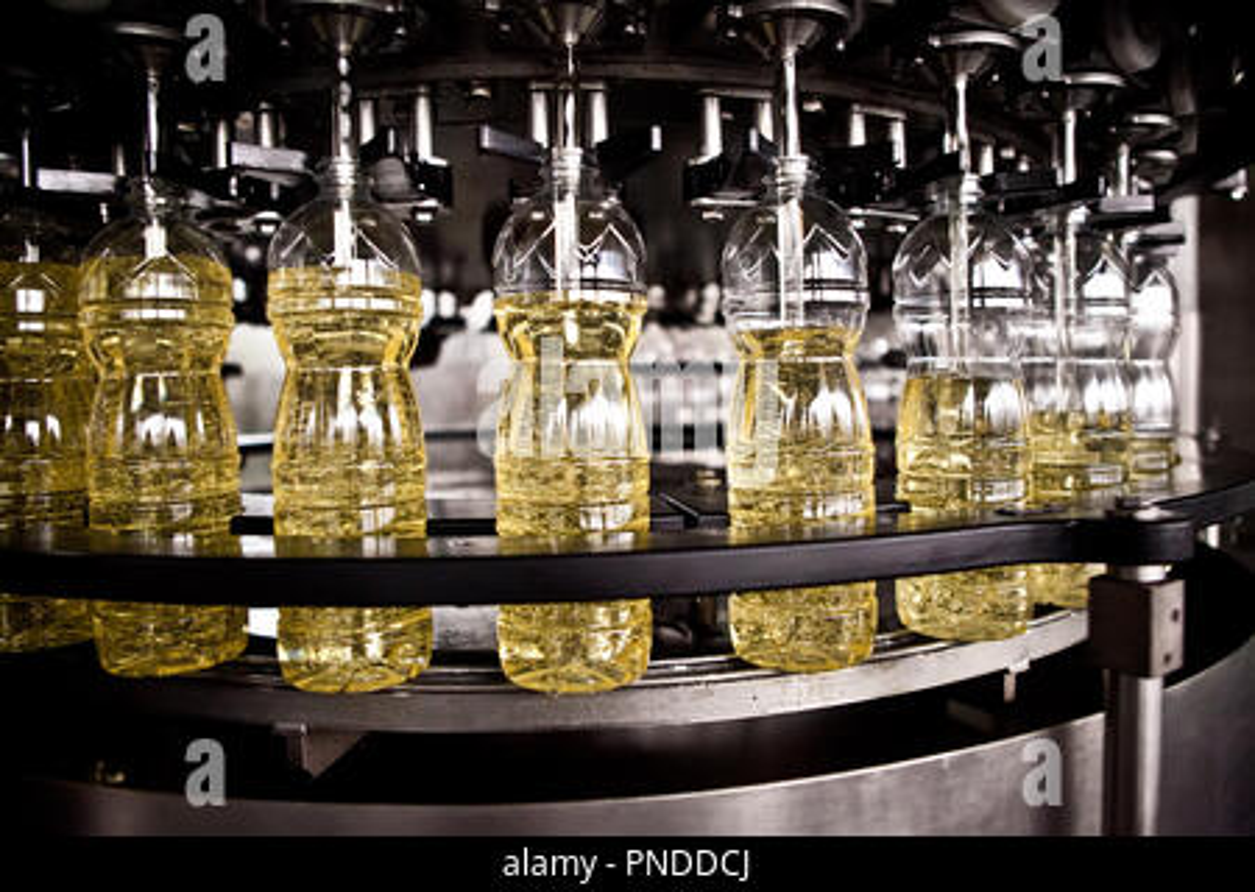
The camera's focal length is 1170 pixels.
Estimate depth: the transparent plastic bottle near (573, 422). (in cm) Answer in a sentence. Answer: Seen from the camera, the transparent plastic bottle near (573, 422) lies at a depth of 61.1 centimetres.
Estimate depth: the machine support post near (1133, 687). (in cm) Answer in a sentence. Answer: Seen from the camera, the machine support post near (1133, 687) lies at a depth of 57.0 centimetres.
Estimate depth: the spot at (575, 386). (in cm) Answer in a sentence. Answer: Seen from the camera, the spot at (575, 386) lies at a depth of 61.6 centimetres.
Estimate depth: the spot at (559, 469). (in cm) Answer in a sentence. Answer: Seen from the camera, the spot at (559, 469) lies at a depth of 60.5 centimetres.
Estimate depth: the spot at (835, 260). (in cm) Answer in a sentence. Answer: Seen from the camera, the spot at (835, 260) lies at a depth of 67.8 centimetres.
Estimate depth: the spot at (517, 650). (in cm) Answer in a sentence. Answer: Seen from the camera, the spot at (517, 650) lies at a depth of 61.1 centimetres.
